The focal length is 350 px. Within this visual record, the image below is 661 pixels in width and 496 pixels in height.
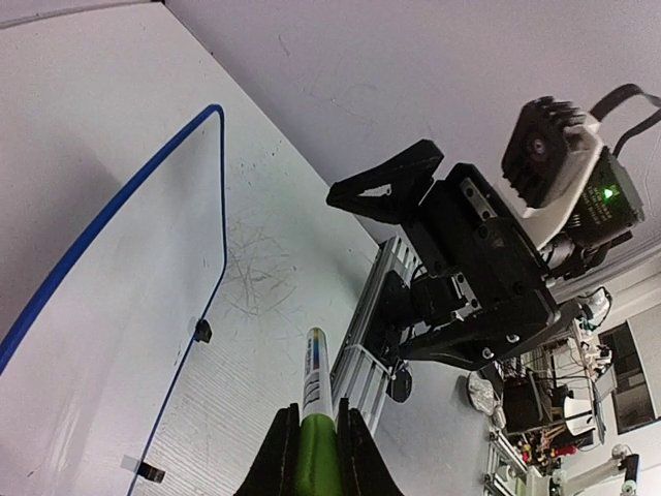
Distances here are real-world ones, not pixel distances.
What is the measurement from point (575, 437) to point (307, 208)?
466.8cm

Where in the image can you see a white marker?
[317, 382]

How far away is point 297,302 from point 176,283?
0.253 m

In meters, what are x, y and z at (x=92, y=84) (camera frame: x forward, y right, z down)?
(0.384, -0.319, -0.219)

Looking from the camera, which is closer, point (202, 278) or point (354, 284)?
point (202, 278)

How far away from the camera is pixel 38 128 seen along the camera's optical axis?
1.012 feet

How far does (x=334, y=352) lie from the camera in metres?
0.504

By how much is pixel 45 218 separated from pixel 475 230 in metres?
0.389

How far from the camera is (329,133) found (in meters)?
0.656

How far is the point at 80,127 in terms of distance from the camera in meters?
0.352

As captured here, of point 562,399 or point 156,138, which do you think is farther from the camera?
point 562,399

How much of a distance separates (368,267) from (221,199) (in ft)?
1.293

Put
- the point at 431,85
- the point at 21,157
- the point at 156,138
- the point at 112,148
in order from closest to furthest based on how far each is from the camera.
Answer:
the point at 21,157 < the point at 112,148 < the point at 156,138 < the point at 431,85

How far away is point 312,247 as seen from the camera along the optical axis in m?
0.573

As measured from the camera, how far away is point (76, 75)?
36.9 cm

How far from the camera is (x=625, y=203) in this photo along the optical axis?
0.552 feet

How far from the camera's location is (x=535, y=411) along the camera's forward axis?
2.128 m

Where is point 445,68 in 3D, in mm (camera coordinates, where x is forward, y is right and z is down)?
(523, 210, -294)
